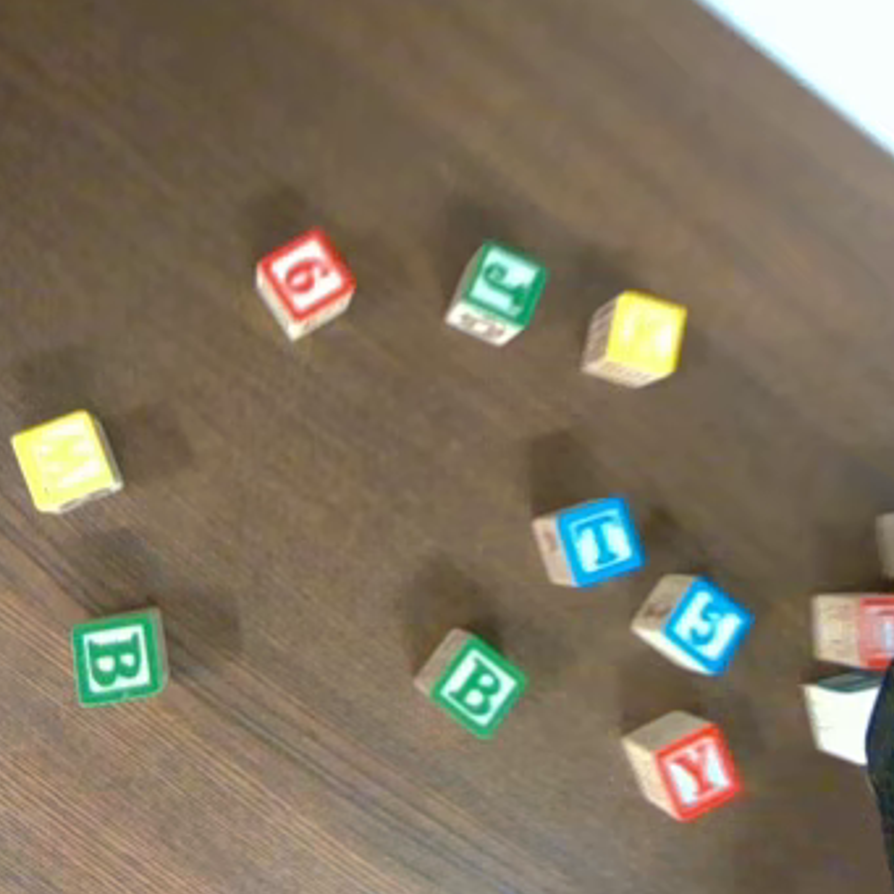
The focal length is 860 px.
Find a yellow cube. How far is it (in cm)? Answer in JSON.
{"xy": [64, 452], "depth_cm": 32.6}
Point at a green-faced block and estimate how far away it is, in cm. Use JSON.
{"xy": [116, 643], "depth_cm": 31.9}
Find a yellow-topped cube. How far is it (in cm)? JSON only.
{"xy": [635, 342], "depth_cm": 36.8}
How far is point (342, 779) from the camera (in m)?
0.355
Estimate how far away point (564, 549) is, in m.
0.351
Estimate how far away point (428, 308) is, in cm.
38.9
